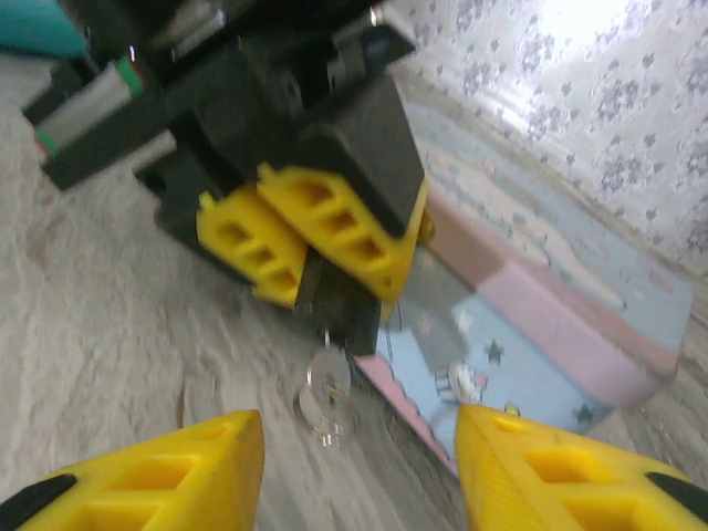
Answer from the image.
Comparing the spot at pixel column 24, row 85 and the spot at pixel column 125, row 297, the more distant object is the spot at pixel column 24, row 85.
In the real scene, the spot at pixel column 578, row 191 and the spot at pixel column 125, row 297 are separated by 0.498 m, point to point.
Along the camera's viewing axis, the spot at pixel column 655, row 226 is 0.480 m out.
